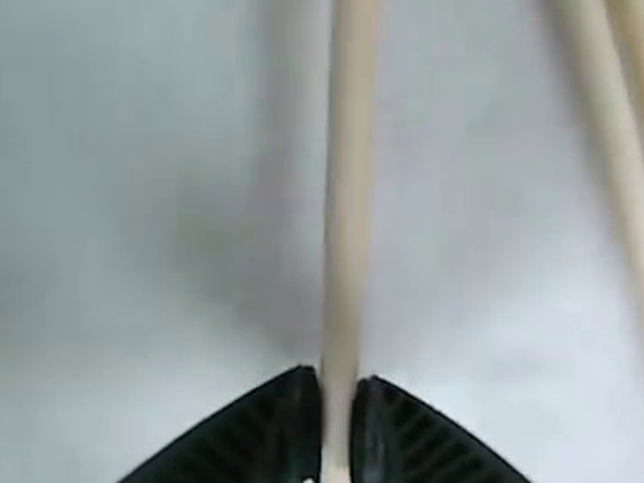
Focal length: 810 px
> whats closer to the camera the point at (244, 426) or the point at (504, 273)
The point at (244, 426).
> What's the distance from my viewpoint to the point at (138, 166)?
128 mm.
> Compute the norm of the vector from the point at (442, 123) to the point at (567, 49).
22 mm.
> Using depth, how far is the point at (138, 166) from the point at (231, 98)?
18 mm.
> The point at (275, 312) is how far from the camera?
135 mm.
